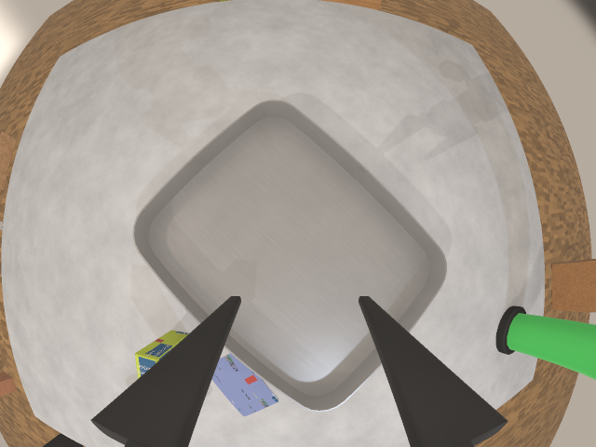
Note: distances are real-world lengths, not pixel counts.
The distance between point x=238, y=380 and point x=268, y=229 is 185 millimetres.
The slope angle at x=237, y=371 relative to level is 0 deg.
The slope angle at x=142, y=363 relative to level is 0 deg.
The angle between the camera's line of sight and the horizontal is 79 deg.
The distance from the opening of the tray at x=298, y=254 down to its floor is 33 millimetres.
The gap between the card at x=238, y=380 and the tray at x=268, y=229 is 4 millimetres.
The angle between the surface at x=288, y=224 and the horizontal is 0 deg.
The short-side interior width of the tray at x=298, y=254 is 235 millimetres.
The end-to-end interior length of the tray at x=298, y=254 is 303 millimetres.
